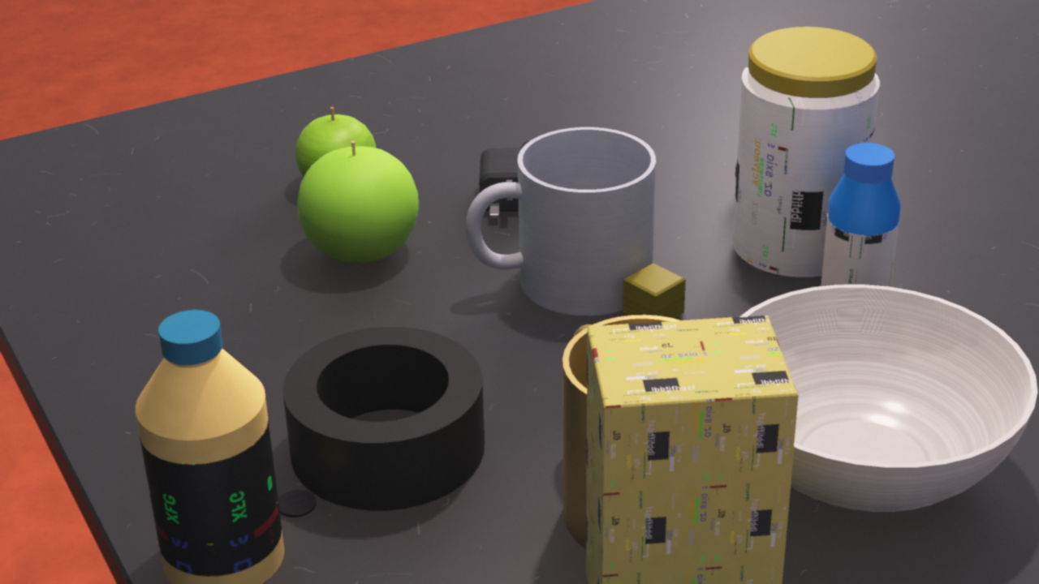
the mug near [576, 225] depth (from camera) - 106.2cm
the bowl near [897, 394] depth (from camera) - 99.6cm
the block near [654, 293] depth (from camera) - 106.8cm
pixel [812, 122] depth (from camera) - 106.0cm
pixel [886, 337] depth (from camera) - 100.3cm
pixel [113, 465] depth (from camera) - 97.4cm
